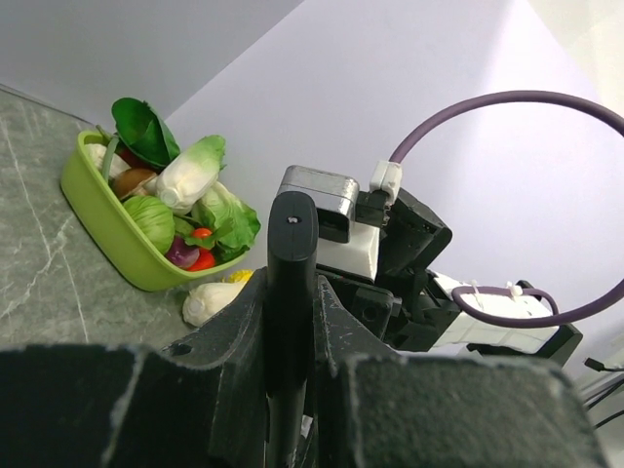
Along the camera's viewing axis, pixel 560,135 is 757 millimeters out.
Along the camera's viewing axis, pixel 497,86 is 777 millimeters out.
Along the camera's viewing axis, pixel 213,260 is 734 millimeters out.
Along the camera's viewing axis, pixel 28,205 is 484 millimeters out.
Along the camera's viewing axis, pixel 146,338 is 514 millimeters out.
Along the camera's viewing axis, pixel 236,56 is 884 millimeters out.
